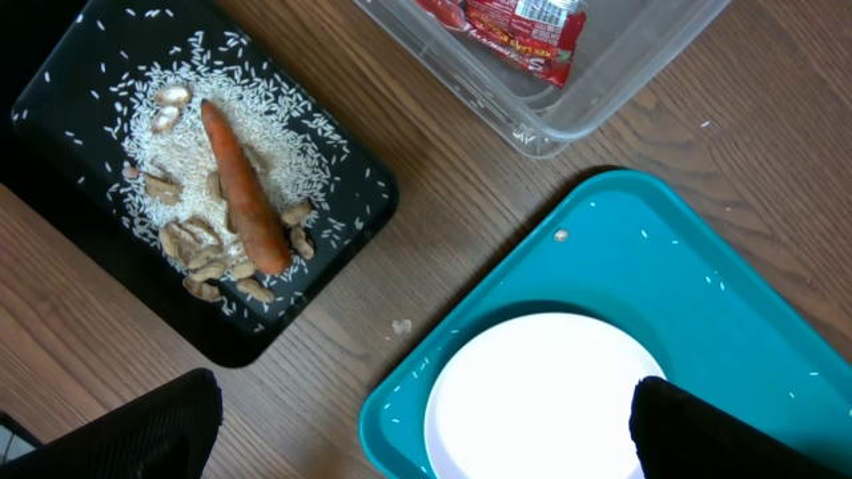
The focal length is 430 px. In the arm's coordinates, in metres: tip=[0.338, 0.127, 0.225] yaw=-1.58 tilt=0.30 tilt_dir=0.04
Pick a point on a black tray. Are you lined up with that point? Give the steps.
Black tray: at (45, 165)
Where the gripper would land: (431, 238)
Offset right in the picture ≈ -0.291 m
Offset up in the picture ≈ 0.052 m
Picture right, in the arm's axes = (cos(yaw), sin(yaw)) = (cos(-1.58), sin(-1.58)) = (-0.009, -1.000)
Picture up, in the arm's axes = (-sin(yaw), cos(yaw)) = (1.000, -0.009)
Move = offset right × picture right + offset up × picture up = -0.291 × (-0.009, -1.000) + 0.052 × (1.000, -0.009) = (0.055, 0.291) m
New position = tip + move = (0.338, 0.127) + (0.055, 0.291) = (0.393, 0.418) m
Distance to move = √(0.055² + 0.291²) = 0.296 m
Lined up (within 0.02 m)? 0.296 ≥ 0.02, so no
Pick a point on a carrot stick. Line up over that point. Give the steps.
Carrot stick: at (253, 213)
Where the gripper would land: (431, 238)
Offset right in the picture ≈ -0.124 m
Offset up in the picture ≈ 0.020 m
Picture right, in the arm's axes = (cos(yaw), sin(yaw)) = (cos(-1.58), sin(-1.58)) = (-0.009, -1.000)
Picture up, in the arm's axes = (-sin(yaw), cos(yaw)) = (1.000, -0.009)
Move = offset right × picture right + offset up × picture up = -0.124 × (-0.009, -1.000) + 0.020 × (1.000, -0.009) = (0.021, 0.124) m
New position = tip + move = (0.338, 0.127) + (0.021, 0.124) = (0.359, 0.251) m
Distance to move = √(0.021² + 0.124²) = 0.126 m
Lined up before moving (within 0.02 m)? 0.126 ≥ 0.02, so no
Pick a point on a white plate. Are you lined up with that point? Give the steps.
White plate: at (530, 398)
Where the gripper would land: (431, 238)
Offset right in the picture ≈ 0.077 m
Offset up in the picture ≈ -0.123 m
Picture right, in the arm's axes = (cos(yaw), sin(yaw)) = (cos(-1.58), sin(-1.58)) = (-0.009, -1.000)
Picture up, in the arm's axes = (-sin(yaw), cos(yaw)) = (1.000, -0.009)
Move = offset right × picture right + offset up × picture up = 0.077 × (-0.009, -1.000) + (-0.123) × (1.000, -0.009) = (-0.124, -0.076) m
New position = tip + move = (0.338, 0.127) + (-0.124, -0.076) = (0.214, 0.051) m
Distance to move = √((-0.124)² + (-0.076)²) = 0.145 m
Lined up (within 0.02 m)? 0.145 ≥ 0.02, so no
